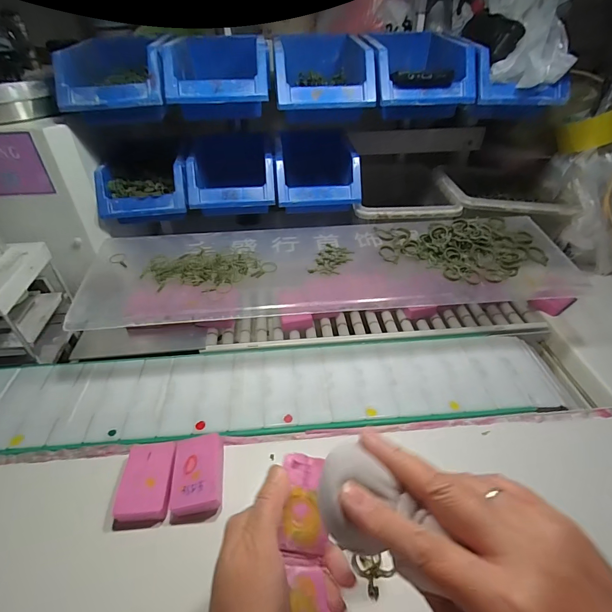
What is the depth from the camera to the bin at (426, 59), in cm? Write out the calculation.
Opposite edges: (376, 68), (475, 68)
Physical size across the line of sight ≈ 14.1 cm
Size in the image = 475 - 376 = 99 px
Focal length ≈ 370 px
Distance = focal length * physical size / size in the image = 370 * 14.1 / 99 = 52.7 cm
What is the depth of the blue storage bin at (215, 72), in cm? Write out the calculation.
Opposite edges: (162, 76), (269, 76)
Physical size across the line of sight ≈ 14.5 cm
Size in the image = 269 - 162 = 107 px
Distance = focal length * physical size / size in the image = 370 * 14.5 / 107 = 50.1 cm
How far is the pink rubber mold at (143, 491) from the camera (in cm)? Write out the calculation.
Opposite edges: (147, 444), (136, 528)
Physical size across the line of sight ≈ 8.1 cm
Size in the image = sqrt((147 - 136)^2 + (528 - 444)^2) = 85 px
Distance = focal length * physical size / size in the image = 370 * 8.1 / 85 = 35.3 cm
